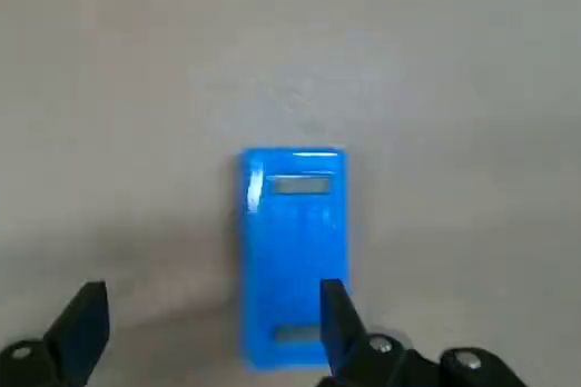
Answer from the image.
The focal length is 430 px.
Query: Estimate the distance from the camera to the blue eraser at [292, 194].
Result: 8.9 inches
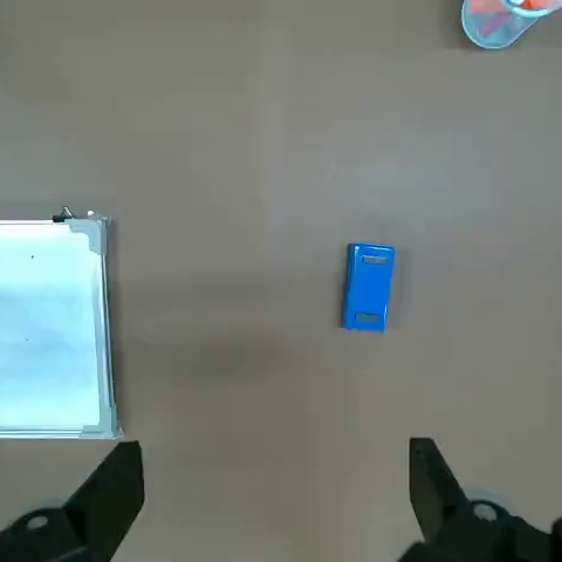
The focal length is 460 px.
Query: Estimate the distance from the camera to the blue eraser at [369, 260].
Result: 22.0 inches
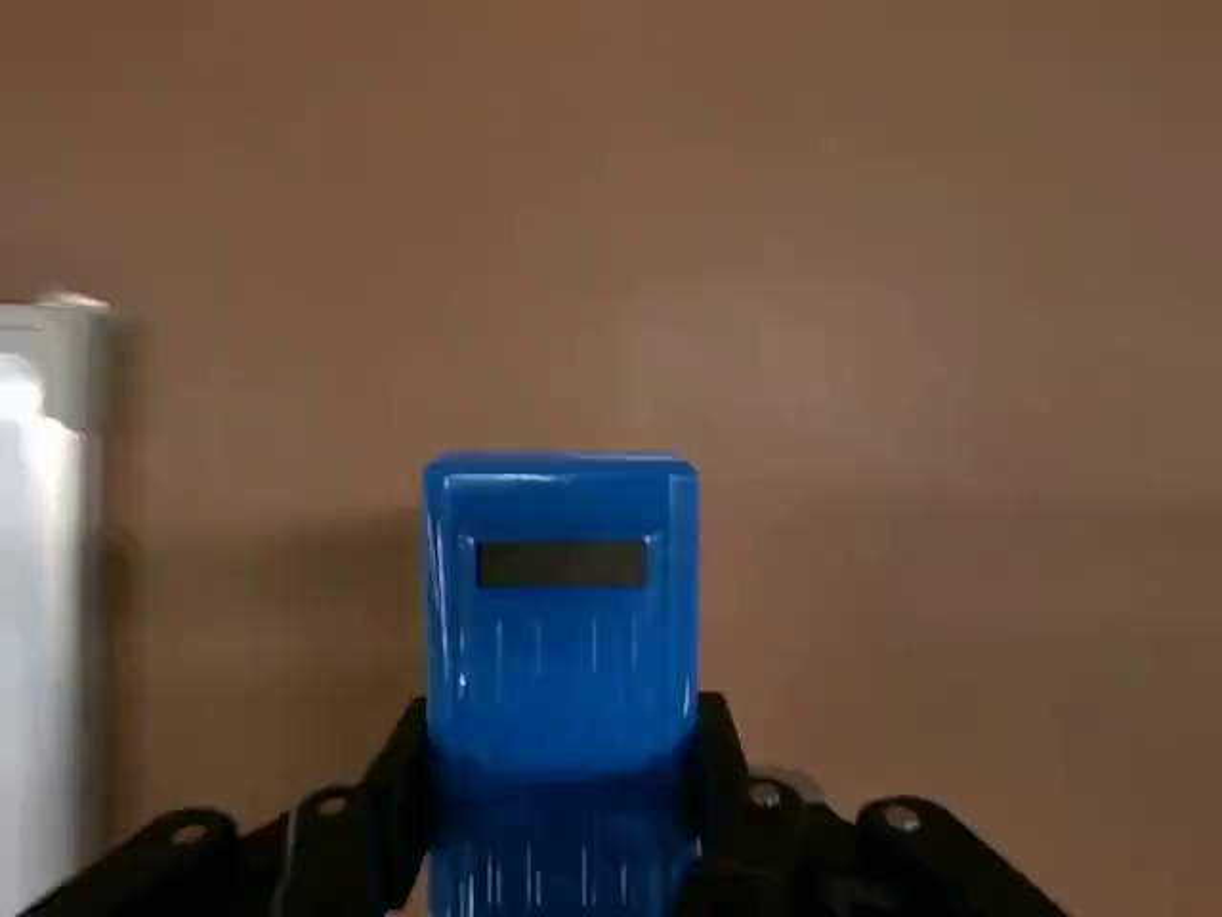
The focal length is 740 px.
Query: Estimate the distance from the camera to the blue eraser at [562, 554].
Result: 5.1 inches
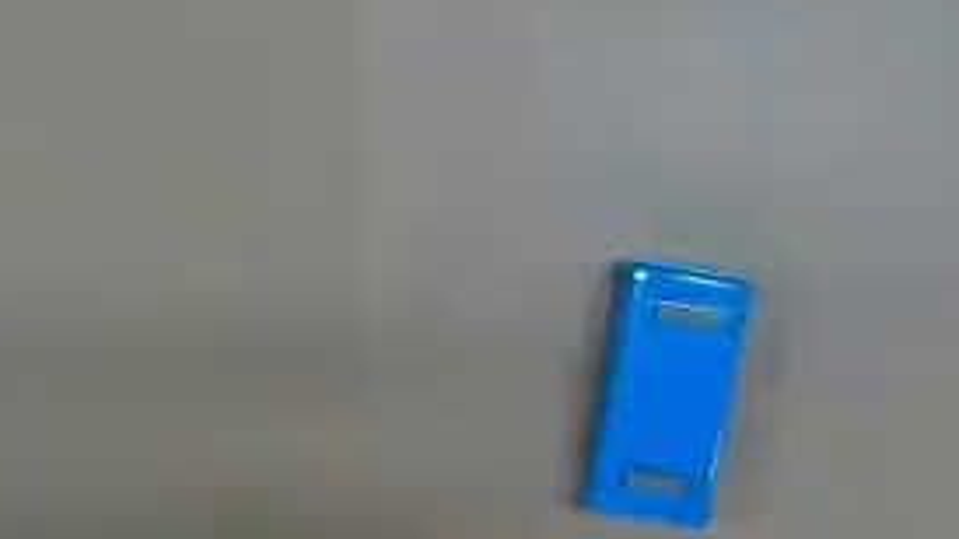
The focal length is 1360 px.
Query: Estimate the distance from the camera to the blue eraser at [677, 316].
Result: 22.3 inches
